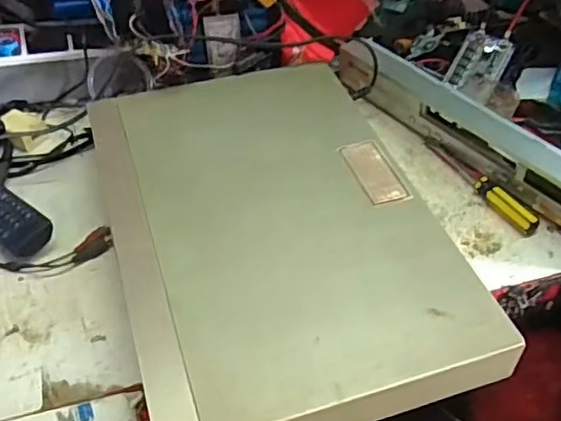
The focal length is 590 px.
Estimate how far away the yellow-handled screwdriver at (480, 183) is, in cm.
61.3
